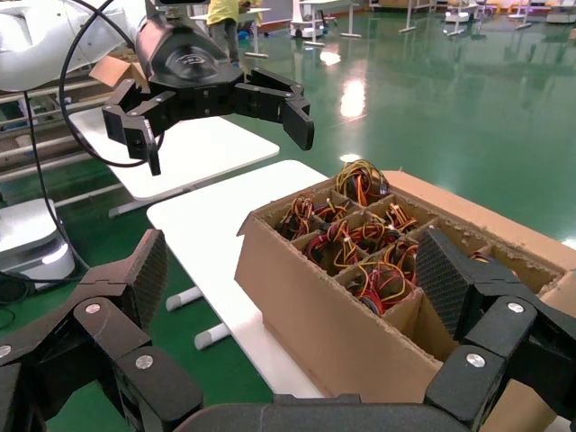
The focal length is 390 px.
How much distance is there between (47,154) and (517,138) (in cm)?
320.6

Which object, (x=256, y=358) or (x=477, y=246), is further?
(x=256, y=358)

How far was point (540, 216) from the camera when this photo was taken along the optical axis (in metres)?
2.21

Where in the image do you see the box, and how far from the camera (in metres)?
(348, 298), 0.491 metres

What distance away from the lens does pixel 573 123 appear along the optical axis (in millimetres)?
3340

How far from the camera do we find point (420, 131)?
3250 mm

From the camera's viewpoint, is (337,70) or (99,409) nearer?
(99,409)

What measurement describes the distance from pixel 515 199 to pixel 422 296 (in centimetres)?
219.1

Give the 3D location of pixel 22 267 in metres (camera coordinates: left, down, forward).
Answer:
(1.127, 0.220, 1.588)

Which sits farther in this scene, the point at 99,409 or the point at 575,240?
the point at 575,240

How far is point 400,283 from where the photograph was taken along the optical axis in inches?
21.02

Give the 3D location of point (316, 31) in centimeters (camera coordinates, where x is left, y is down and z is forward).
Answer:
(-45.8, -305.9, 653.7)

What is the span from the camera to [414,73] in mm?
4743

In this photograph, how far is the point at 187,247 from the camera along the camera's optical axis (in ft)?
3.29

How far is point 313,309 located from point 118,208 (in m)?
1.96

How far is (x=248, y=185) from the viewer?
1266 millimetres

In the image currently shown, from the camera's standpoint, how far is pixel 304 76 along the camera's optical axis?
4.72m

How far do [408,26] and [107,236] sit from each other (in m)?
7.13
